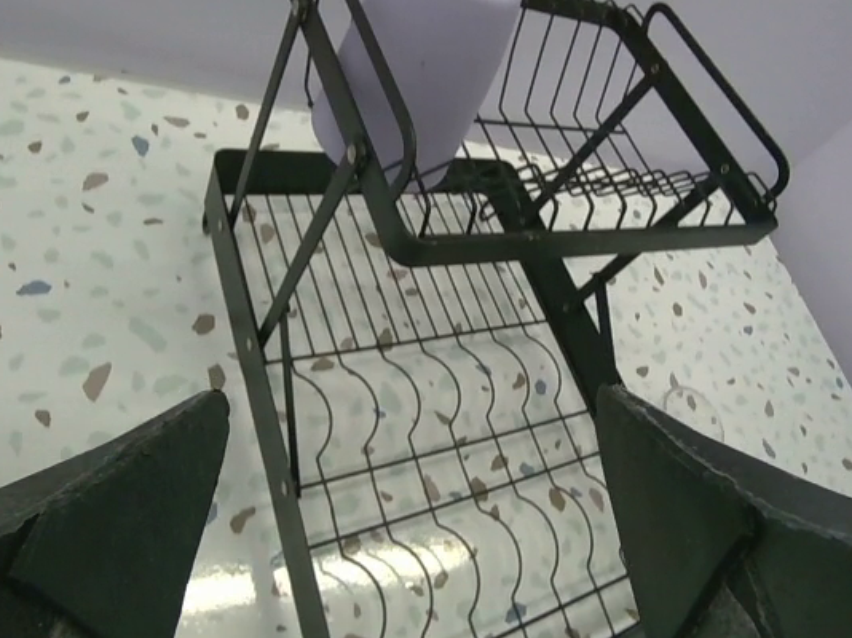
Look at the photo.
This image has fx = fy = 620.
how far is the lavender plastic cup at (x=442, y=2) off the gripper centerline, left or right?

Estimate: 0.8 centimeters to the right.

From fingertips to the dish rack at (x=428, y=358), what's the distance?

roughly 37.2 centimeters

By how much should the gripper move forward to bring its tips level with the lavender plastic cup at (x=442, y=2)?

17.0 centimeters or so.

